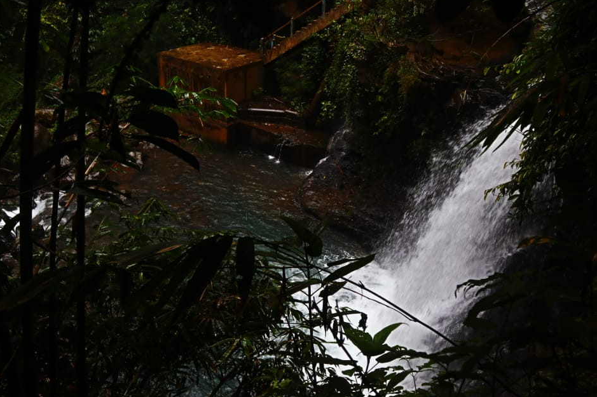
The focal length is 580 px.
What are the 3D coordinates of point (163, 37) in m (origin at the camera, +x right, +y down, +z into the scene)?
(-3.14, -3.74, 13.73)

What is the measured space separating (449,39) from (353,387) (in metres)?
8.30

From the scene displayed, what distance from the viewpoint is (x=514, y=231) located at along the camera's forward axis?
6.07m

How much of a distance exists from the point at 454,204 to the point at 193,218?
3.83m

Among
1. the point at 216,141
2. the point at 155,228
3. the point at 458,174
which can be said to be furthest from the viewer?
the point at 216,141

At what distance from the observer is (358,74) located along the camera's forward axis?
8.87 meters

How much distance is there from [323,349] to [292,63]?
11.2 meters

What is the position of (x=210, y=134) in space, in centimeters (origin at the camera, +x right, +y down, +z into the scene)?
(-175, -127, 1161)

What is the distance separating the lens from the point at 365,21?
8.97m

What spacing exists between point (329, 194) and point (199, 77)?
14.3 ft

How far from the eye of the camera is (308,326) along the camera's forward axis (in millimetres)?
1555

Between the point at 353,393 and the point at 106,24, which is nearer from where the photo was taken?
the point at 353,393

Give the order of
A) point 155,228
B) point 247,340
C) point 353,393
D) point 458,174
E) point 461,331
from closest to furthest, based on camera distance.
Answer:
1. point 353,393
2. point 247,340
3. point 155,228
4. point 461,331
5. point 458,174

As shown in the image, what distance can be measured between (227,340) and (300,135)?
918 cm

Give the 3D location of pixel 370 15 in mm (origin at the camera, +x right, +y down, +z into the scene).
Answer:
(1110, -2821, 9027)

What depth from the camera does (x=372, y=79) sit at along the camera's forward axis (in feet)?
28.8

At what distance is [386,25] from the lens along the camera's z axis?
8817mm

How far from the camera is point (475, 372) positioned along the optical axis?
1.07 metres

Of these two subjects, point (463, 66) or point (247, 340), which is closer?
point (247, 340)

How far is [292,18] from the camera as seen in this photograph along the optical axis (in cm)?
1198

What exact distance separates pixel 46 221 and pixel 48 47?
662cm

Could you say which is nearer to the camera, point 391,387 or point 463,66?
point 391,387

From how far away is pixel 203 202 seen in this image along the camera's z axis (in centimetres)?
923
